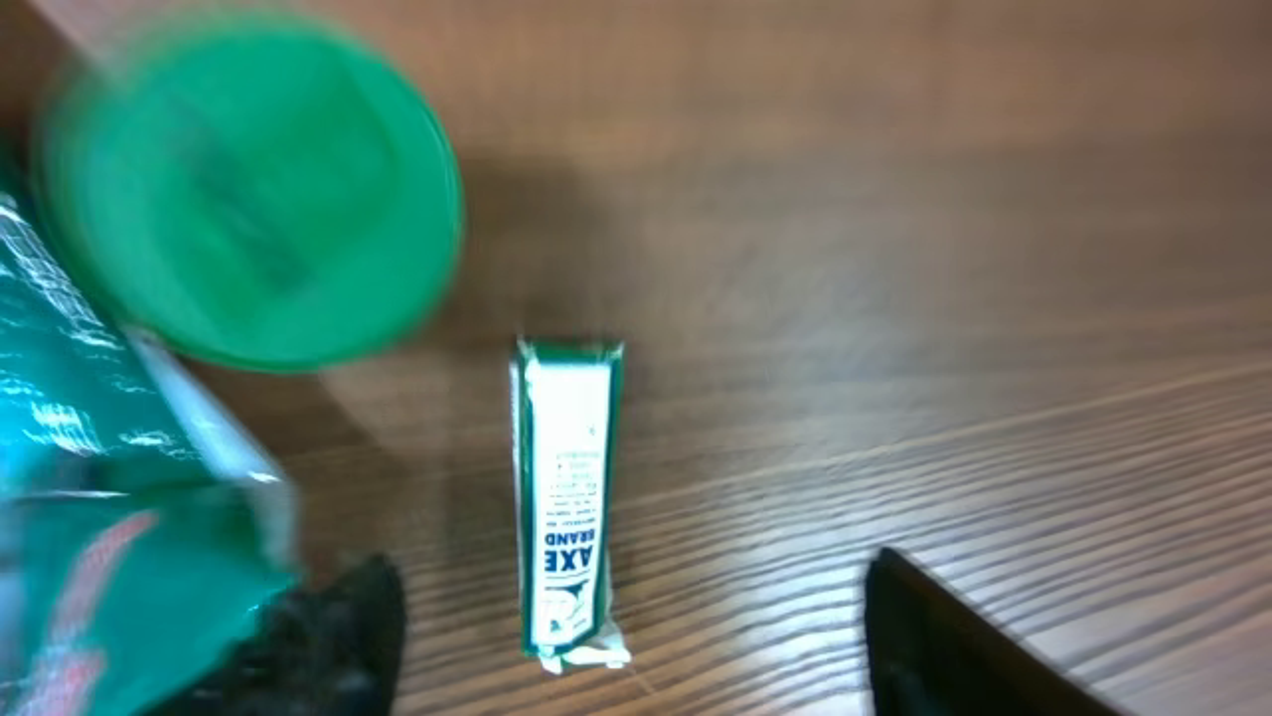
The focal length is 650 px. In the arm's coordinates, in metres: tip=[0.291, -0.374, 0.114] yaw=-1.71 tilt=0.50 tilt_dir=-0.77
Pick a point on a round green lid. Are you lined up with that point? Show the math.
Round green lid: at (253, 199)
Where the gripper would land: (526, 451)
Offset right in the picture ≈ -0.059 m
Offset up in the picture ≈ 0.062 m
Picture right, in the arm's axes = (cos(yaw), sin(yaw)) = (cos(-1.71), sin(-1.71)) = (-0.139, -0.990)
Picture up, in the arm's axes = (-sin(yaw), cos(yaw)) = (0.990, -0.139)
Move = offset right × picture right + offset up × picture up = -0.059 × (-0.139, -0.990) + 0.062 × (0.990, -0.139) = (0.070, 0.050) m
Goal = tip + move = (0.291, -0.374) + (0.070, 0.050) = (0.361, -0.324) m
Length of the move = √(0.070² + 0.050²) = 0.086 m
Lined up (within 0.02 m)? 0.086 ≥ 0.02, so no
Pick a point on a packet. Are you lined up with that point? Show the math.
Packet: at (567, 374)
Where the gripper would land: (526, 451)
Offset right in the picture ≈ 0.013 m
Offset up in the picture ≈ 0.024 m
Picture right, in the arm's axes = (cos(yaw), sin(yaw)) = (cos(-1.71), sin(-1.71)) = (-0.139, -0.990)
Picture up, in the arm's axes = (-sin(yaw), cos(yaw)) = (0.990, -0.139)
Move = offset right × picture right + offset up × picture up = 0.013 × (-0.139, -0.990) + 0.024 × (0.990, -0.139) = (0.022, -0.016) m
Goal = tip + move = (0.291, -0.374) + (0.022, -0.016) = (0.313, -0.390) m
Length of the move = √(0.022² + (-0.016)²) = 0.027 m
Lined up (within 0.02 m)? 0.027 ≥ 0.02, so no
